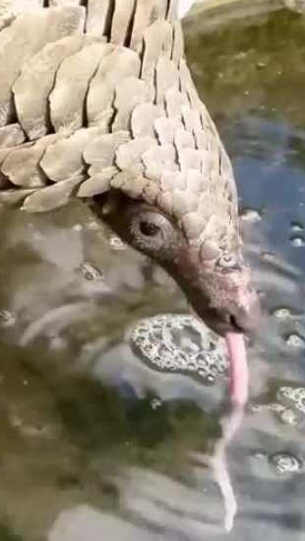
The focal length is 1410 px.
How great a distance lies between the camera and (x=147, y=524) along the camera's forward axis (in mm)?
729

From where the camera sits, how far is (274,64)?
0.96m

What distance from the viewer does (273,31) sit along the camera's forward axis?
970 mm

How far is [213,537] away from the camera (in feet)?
2.41

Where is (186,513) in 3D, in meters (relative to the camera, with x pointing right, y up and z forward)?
(0.02, -0.13, 0.74)

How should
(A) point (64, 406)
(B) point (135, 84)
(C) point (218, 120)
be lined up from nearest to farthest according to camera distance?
(B) point (135, 84) < (A) point (64, 406) < (C) point (218, 120)

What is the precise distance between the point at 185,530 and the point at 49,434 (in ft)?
0.29

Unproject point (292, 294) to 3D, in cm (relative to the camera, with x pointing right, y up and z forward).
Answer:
(9, -1, 85)

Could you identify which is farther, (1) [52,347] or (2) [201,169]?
(1) [52,347]

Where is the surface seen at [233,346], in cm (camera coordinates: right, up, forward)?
(4, -4, 74)

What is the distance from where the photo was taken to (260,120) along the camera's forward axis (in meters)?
0.94

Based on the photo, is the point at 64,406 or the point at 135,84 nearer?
the point at 135,84

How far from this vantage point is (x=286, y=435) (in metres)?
0.79

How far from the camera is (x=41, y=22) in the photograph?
60 cm

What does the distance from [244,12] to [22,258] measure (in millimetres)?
261

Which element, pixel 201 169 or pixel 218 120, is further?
pixel 218 120

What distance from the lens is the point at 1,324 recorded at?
0.79 meters

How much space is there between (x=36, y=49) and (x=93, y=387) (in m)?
0.23

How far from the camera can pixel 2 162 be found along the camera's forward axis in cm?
61

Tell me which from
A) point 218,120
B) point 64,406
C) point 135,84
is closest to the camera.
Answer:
point 135,84

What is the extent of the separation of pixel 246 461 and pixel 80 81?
261 mm

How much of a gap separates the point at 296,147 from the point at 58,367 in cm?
25

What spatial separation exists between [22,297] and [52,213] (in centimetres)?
7
